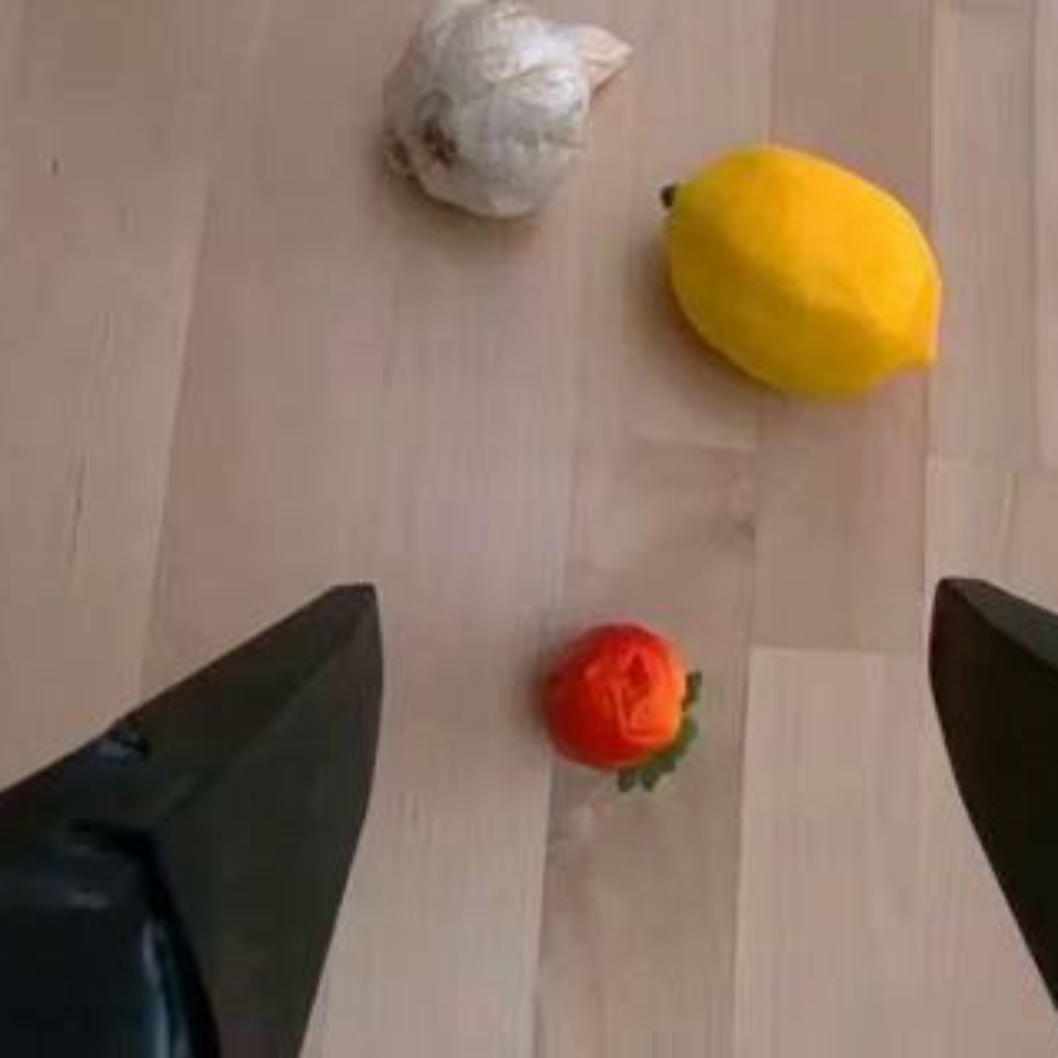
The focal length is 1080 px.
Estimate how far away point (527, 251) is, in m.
0.270
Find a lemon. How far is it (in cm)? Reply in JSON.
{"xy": [800, 267], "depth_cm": 23.6}
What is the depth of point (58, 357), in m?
0.242
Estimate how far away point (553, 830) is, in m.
0.250
